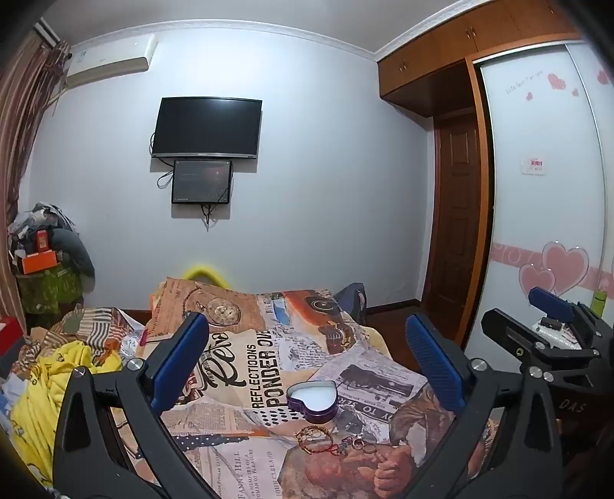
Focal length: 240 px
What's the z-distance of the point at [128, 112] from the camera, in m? Estimated at 1.115 m.
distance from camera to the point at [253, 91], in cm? About 142.5 cm from the camera.
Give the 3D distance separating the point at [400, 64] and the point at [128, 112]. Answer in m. Around 2.183 m, point to point.
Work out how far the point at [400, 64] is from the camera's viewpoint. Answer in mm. 1438 mm, roughly.
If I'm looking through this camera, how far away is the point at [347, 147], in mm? About 1759 mm.
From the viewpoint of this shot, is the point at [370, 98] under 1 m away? no
